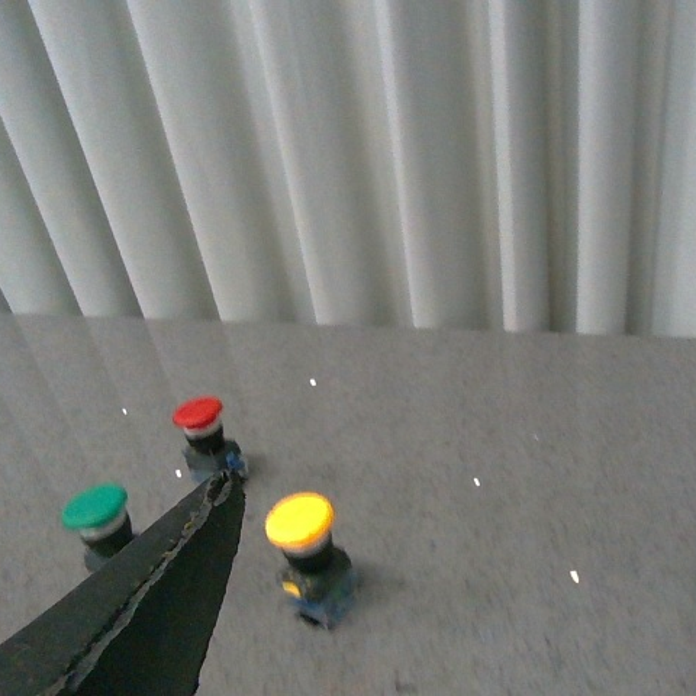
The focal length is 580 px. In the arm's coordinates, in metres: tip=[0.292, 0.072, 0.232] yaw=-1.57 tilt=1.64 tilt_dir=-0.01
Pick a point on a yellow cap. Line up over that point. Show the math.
Yellow cap: pixel (299, 521)
Where the gripper would land: below the image
Error right in the image: about -0.083 m
Error up in the image: about 0.147 m
Image right, in the arm's axes = (cos(yaw), sin(yaw)) = (cos(-1.57), sin(-1.57)) = (0.001, -1.000)
Image up, in the arm's axes = (-sin(yaw), cos(yaw)) = (1.000, 0.001)
Move = error right * image right + error up * image up = -0.083 * (0.001, -1.000) + 0.147 * (1.000, 0.001) = (0.147, 0.083) m
Target = tip + move = (0.292, 0.072) + (0.147, 0.083) = (0.439, 0.155) m
Length of the move = sqrt(0.147^2 + 0.083^2) = 0.169 m
Lined up before moving (within 0.02 m)? 0.169 >= 0.02, so no
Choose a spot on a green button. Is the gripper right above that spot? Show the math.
Green button: pixel (96, 506)
Where the gripper would land: below the image
Error right in the image: about -0.208 m
Error up in the image: about 0.178 m
Image right, in the arm's axes = (cos(yaw), sin(yaw)) = (cos(-1.57), sin(-1.57)) = (0.001, -1.000)
Image up, in the arm's axes = (-sin(yaw), cos(yaw)) = (1.000, 0.001)
Move = error right * image right + error up * image up = -0.208 * (0.001, -1.000) + 0.178 * (1.000, 0.001) = (0.178, 0.208) m
Target = tip + move = (0.292, 0.072) + (0.178, 0.208) = (0.470, 0.280) m
Length of the move = sqrt(0.178^2 + 0.208^2) = 0.274 m
Lined up (within 0.02 m)? 0.274 >= 0.02, so no
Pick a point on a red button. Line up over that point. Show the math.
Red button: pixel (196, 413)
Where the gripper would land: below the image
Error right in the image: about -0.184 m
Error up in the image: about 0.279 m
Image right, in the arm's axes = (cos(yaw), sin(yaw)) = (cos(-1.57), sin(-1.57)) = (0.001, -1.000)
Image up, in the arm's axes = (-sin(yaw), cos(yaw)) = (1.000, 0.001)
Move = error right * image right + error up * image up = -0.184 * (0.001, -1.000) + 0.279 * (1.000, 0.001) = (0.279, 0.184) m
Target = tip + move = (0.292, 0.072) + (0.279, 0.184) = (0.571, 0.256) m
Length of the move = sqrt(0.279^2 + 0.184^2) = 0.334 m
Lined up before moving (within 0.02 m)? 0.334 >= 0.02, so no
